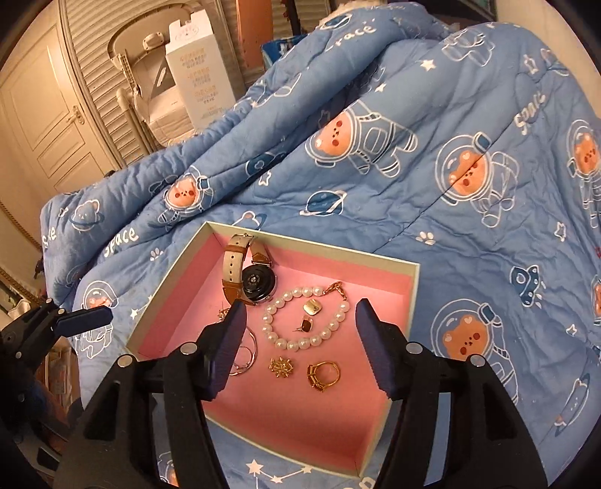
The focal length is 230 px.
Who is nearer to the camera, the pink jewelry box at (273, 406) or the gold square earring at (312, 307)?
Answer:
pink jewelry box
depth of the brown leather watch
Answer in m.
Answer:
0.209
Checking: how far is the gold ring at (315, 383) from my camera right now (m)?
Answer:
0.152
